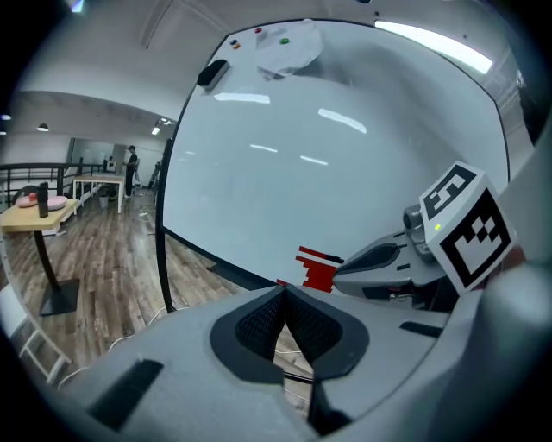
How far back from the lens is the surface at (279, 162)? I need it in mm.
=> 253
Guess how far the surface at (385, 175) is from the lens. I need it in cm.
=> 20.2
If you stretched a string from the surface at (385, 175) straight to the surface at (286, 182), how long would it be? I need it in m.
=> 0.195
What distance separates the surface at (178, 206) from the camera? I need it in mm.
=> 347
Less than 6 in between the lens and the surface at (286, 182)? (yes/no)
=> No.
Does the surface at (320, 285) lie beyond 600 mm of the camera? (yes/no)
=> No.
